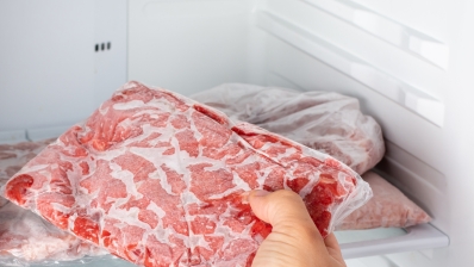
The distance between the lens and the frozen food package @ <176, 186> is thirty-seven inches.
